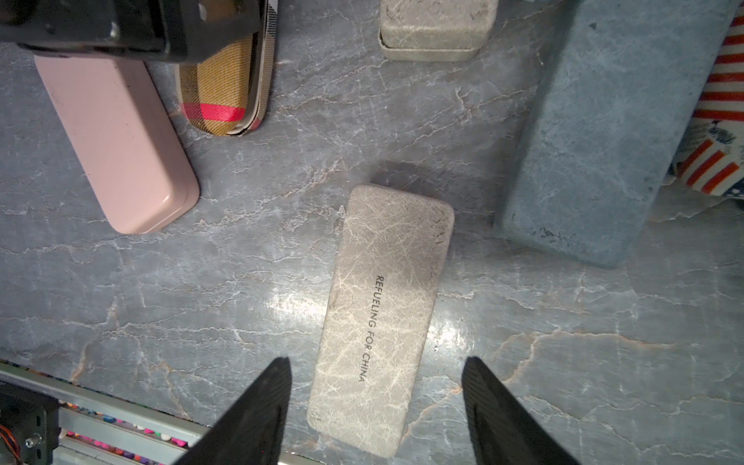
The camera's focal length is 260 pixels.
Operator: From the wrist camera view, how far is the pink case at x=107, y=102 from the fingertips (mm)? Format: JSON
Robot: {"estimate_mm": 269}
